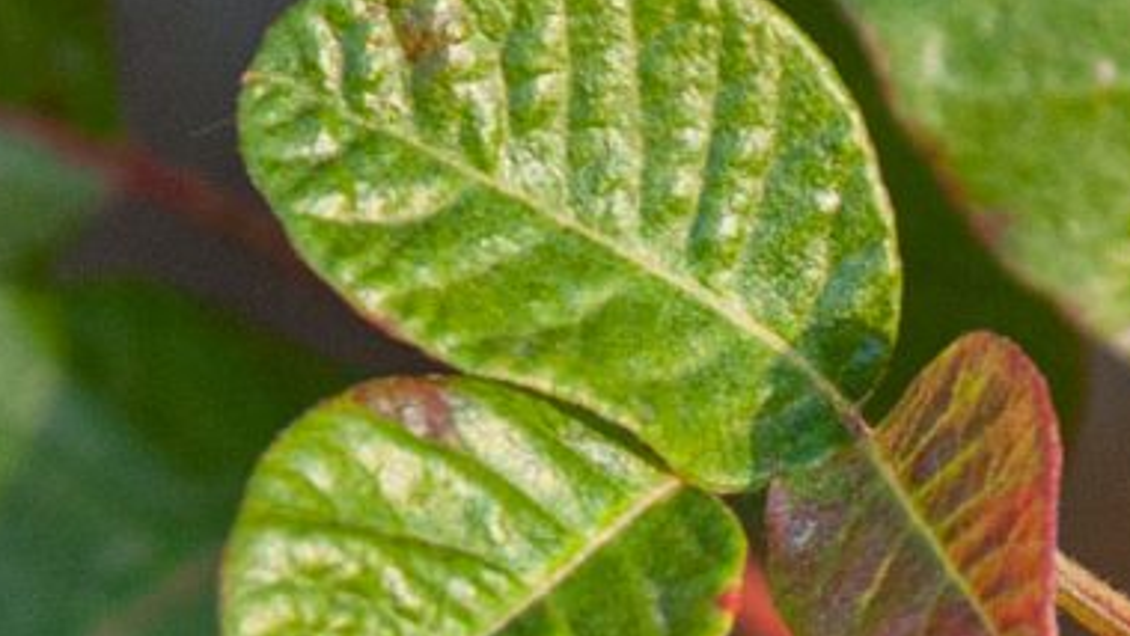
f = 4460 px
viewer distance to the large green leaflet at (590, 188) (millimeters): 175
